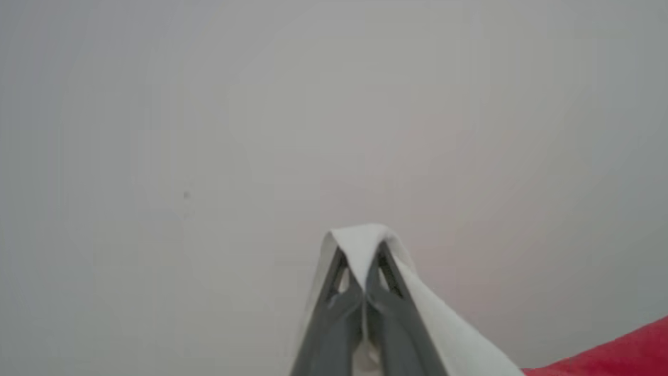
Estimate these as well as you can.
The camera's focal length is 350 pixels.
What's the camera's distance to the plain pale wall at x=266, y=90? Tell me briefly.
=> Maybe 0.338 m.
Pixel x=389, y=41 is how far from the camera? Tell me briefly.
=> 0.337 m or so.
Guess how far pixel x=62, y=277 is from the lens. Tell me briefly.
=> Approximately 0.367 m.
